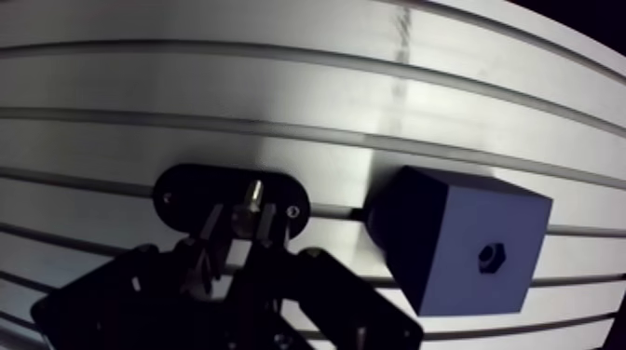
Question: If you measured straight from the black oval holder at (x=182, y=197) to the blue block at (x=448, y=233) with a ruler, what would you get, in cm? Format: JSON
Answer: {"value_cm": 16.0}

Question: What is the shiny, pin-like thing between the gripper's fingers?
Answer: It looks like a small metal bolt or peg, standing up near the black rounded plate.

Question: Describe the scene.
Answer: A dark gripper reaches in from the bottom over a silvery surface with long parallel grooves. Between its fingers is a shiny metal pin, by a black plate with rounded ends. To the right is a bluish boxy object with a dark hexagonal recess or nut on its face.

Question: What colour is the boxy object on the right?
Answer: Its lit face is a muted blue-purple, and its shaded side is nearly black.

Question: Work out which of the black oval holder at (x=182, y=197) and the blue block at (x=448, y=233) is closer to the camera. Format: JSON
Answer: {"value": "blue block"}

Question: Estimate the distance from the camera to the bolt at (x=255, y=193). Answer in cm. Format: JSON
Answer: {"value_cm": 19.9}

